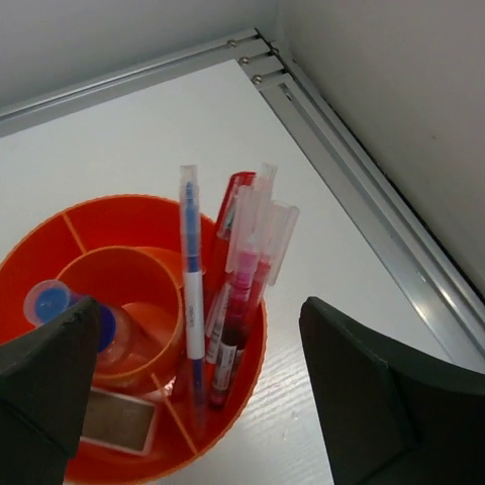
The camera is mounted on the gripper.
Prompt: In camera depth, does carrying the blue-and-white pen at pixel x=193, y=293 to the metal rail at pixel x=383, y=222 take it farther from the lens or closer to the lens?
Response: farther

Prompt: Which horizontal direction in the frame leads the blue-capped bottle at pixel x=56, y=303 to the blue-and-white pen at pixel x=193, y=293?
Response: right

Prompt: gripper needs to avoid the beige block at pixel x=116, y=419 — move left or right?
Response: right

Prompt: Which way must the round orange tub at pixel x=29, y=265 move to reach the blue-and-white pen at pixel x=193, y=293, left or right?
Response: right

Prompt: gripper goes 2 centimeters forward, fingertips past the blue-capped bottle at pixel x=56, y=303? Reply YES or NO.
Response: YES.

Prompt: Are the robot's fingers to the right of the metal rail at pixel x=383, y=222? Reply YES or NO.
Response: NO.

